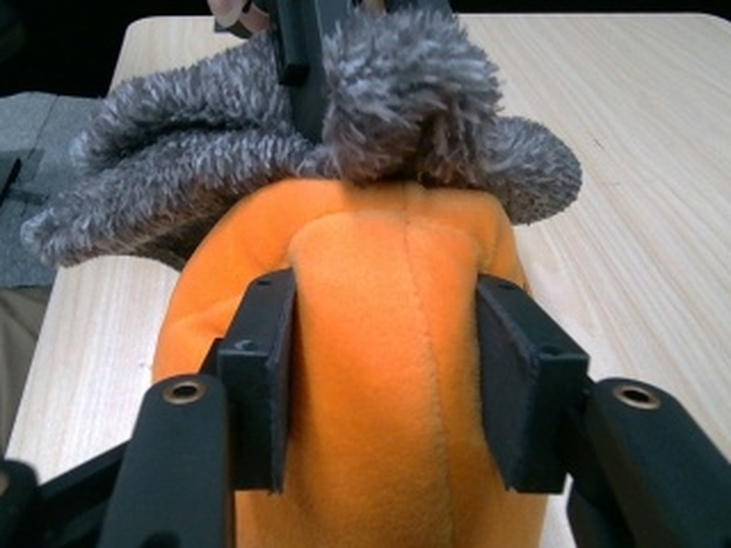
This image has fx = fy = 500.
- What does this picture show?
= A black robotic gripper is closing around a soft orange object with fluffy grey material at its far end, on a pale wooden table.
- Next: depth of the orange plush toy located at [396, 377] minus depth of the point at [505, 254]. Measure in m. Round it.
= -0.05
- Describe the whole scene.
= Two black gripper jaws sit on either side of a plush orange object with a visible seam, lying on a light wood-grain table. Fluffy grey material lies at the far end of it, with another black device and part of a hand at the top edge. Some grey fabric is visible beyond the table on the left.
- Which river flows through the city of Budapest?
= The Danube
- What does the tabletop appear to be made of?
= It appears to be made of light-coloured wood or a wood-look laminate.
